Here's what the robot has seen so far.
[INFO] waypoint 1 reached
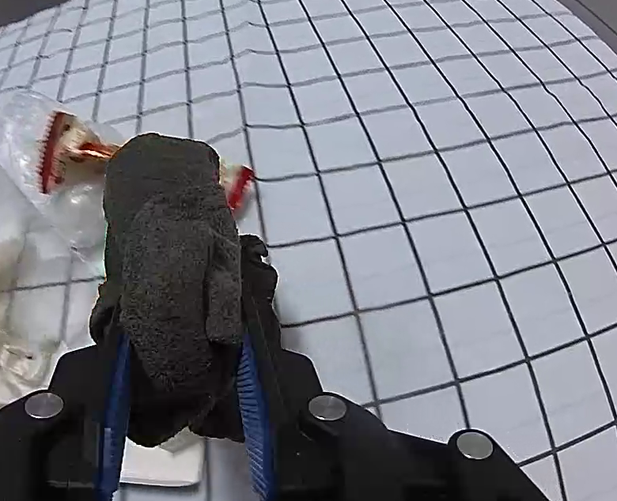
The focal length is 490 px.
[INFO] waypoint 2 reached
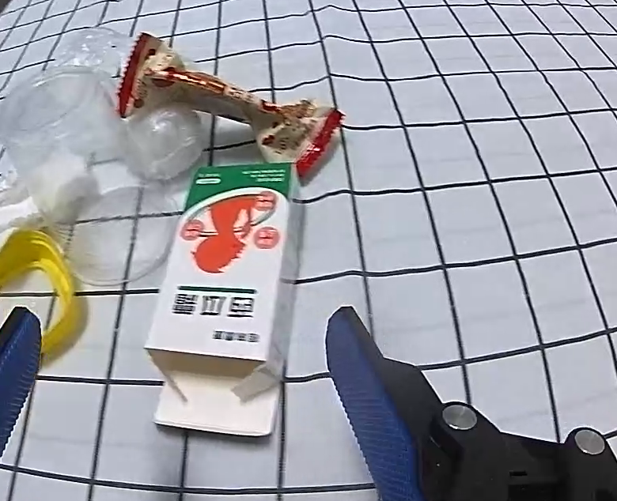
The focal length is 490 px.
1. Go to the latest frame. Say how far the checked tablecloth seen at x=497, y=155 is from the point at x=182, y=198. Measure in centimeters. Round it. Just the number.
18
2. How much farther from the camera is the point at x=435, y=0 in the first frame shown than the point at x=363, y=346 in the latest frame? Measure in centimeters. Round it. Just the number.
31
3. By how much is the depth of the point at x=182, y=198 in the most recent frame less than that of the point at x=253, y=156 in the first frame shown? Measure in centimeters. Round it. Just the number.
4
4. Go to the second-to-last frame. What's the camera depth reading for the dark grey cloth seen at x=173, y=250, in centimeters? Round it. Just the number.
12
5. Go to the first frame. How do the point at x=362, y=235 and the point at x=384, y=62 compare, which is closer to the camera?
point at x=362, y=235
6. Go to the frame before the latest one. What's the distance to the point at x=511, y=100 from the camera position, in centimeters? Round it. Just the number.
32
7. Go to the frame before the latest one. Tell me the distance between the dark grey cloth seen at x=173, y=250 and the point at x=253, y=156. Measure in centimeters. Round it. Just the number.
19
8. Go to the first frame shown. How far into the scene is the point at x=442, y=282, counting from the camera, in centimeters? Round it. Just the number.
25
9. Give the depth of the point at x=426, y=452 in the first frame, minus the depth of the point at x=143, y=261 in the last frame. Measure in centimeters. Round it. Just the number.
-16
